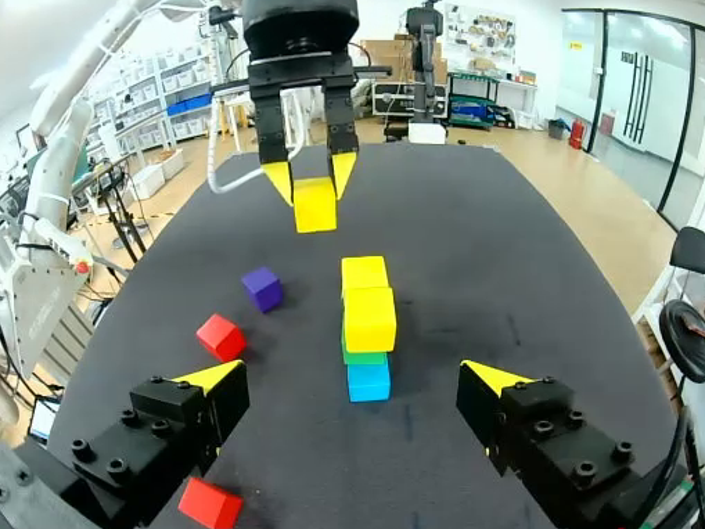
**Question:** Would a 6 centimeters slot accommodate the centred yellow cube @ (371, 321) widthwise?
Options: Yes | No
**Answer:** Yes

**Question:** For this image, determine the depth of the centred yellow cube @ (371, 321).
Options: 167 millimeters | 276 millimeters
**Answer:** 167 millimeters

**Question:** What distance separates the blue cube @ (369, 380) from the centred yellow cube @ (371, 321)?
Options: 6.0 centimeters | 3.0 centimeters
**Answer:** 6.0 centimeters

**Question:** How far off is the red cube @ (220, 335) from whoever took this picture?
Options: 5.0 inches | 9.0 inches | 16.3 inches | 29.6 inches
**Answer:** 9.0 inches

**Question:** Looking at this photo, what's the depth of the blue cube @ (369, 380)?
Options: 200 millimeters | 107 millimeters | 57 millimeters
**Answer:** 200 millimeters

